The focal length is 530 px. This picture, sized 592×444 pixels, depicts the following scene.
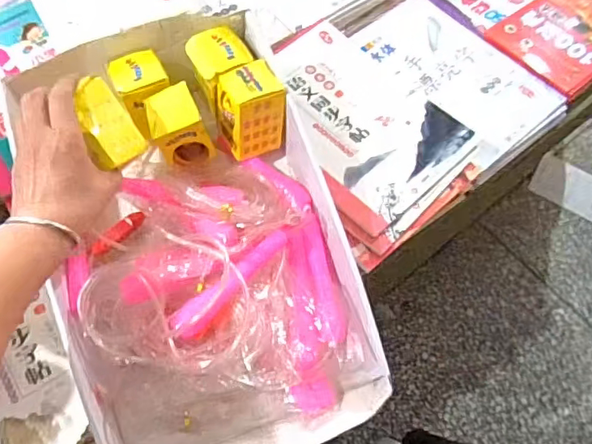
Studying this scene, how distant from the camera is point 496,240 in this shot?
4.094ft

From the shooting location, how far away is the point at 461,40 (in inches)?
29.42

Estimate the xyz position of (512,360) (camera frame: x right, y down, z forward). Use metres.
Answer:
(0.436, 0.281, 1.126)

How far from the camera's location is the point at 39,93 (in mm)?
413

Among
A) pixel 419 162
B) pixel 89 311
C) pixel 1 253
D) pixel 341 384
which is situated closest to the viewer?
pixel 1 253

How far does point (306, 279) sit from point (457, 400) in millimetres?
706

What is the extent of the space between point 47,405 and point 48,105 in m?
0.270

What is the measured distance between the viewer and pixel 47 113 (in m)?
0.407

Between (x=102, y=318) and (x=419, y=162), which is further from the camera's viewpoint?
(x=419, y=162)

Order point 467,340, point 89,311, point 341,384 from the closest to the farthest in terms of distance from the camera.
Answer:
point 89,311 → point 341,384 → point 467,340

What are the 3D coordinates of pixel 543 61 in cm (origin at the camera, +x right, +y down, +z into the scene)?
(32.1, -21.1, 72.9)

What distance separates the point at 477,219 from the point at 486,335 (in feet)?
0.877

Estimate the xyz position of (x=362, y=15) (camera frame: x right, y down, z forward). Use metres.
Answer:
(0.088, -0.279, 0.731)

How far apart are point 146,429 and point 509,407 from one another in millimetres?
850

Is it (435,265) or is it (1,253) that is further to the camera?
(435,265)

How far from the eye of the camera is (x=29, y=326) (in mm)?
500

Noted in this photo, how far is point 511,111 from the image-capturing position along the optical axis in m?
0.695

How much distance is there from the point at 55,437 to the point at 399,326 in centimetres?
80.8

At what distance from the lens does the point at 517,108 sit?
2.291ft

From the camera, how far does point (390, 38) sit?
73.6cm

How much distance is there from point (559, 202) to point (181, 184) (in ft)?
3.519

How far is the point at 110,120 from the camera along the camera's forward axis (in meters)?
0.459

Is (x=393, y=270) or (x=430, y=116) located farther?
(x=393, y=270)
